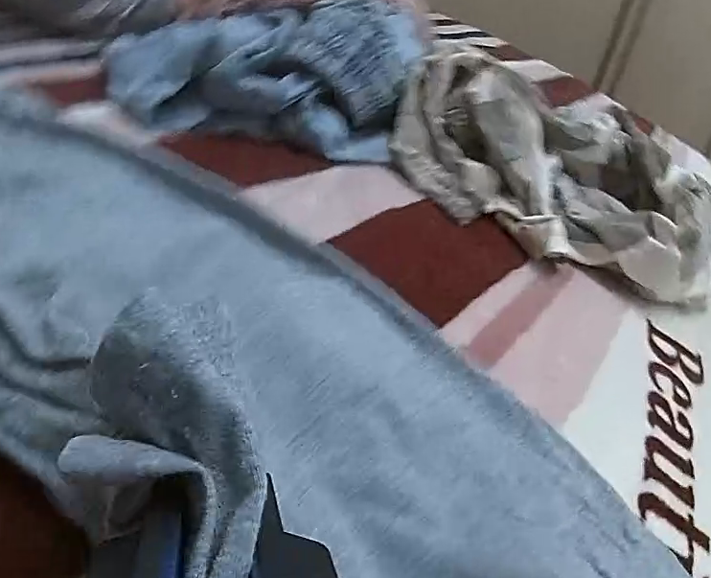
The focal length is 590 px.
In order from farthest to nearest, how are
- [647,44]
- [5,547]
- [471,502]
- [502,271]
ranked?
1. [647,44]
2. [502,271]
3. [471,502]
4. [5,547]

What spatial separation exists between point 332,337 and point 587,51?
1859 millimetres

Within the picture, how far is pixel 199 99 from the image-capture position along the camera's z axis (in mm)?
370

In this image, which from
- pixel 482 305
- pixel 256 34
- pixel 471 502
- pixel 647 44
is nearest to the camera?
pixel 471 502

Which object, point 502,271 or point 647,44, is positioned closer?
point 502,271

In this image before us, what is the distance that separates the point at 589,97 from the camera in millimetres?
995

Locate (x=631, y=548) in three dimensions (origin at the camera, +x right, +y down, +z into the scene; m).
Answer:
(0.114, 0.095, 0.198)

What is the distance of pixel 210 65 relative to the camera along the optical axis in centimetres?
35.8

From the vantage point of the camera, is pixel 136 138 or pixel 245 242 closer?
pixel 245 242

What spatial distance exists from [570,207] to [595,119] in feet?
0.302

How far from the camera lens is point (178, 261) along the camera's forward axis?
223mm

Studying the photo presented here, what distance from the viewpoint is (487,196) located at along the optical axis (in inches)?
15.69

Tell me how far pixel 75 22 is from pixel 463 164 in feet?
1.276

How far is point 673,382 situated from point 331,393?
0.803 ft

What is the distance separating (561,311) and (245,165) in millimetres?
206

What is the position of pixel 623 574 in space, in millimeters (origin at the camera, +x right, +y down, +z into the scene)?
(104, 97, 181)

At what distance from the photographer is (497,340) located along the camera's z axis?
11.20 inches

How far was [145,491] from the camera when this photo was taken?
0.107 meters

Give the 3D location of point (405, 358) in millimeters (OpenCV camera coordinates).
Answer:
(19, 25, 219)

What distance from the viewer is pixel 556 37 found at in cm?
174.4

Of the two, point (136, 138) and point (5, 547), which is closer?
point (5, 547)

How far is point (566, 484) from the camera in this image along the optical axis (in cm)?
20.7

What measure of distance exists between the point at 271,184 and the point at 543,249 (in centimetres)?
17.4
